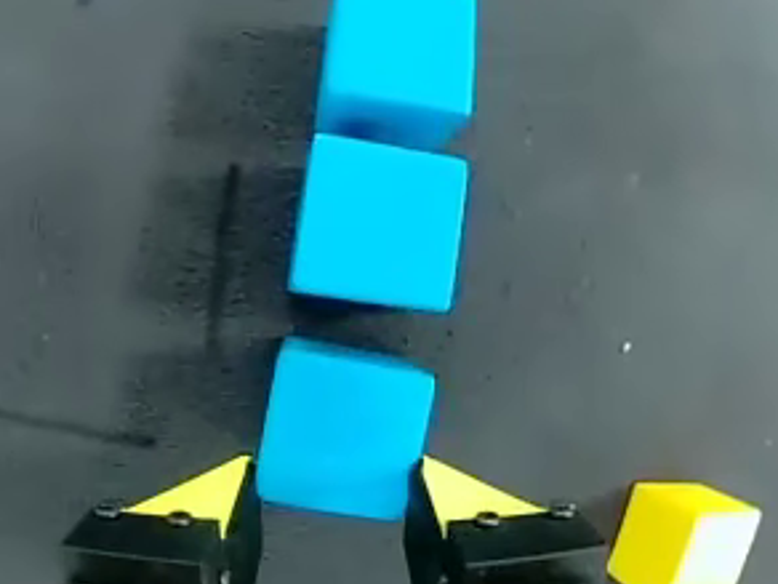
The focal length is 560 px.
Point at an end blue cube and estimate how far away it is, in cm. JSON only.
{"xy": [345, 428], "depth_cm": 10.4}
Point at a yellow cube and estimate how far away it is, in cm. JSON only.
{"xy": [680, 542], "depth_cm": 11.0}
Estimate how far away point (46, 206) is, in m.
0.124
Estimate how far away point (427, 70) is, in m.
0.105
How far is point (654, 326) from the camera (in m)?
0.141
